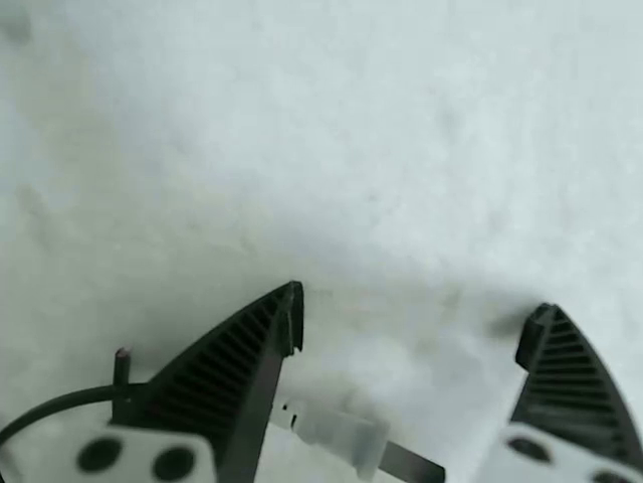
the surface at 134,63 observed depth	11.1cm.
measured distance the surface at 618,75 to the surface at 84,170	13.2cm.
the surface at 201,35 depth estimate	10.8cm.
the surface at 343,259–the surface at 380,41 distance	5.4cm.
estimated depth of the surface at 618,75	10.5cm.
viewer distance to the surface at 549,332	10.7cm.
